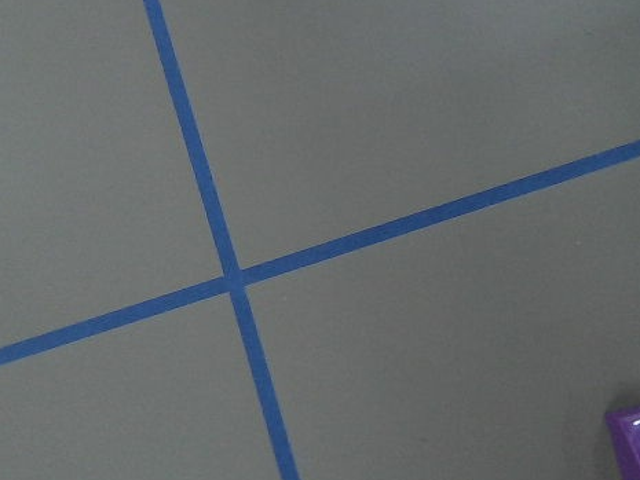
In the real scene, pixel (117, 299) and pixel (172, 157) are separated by 9.2 cm, point to point.
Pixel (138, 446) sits 37.1 cm from the camera.
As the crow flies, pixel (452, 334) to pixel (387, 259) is 5.8 cm.
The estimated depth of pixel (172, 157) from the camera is 39.4 cm.
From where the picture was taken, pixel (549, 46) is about 40.0 cm away.
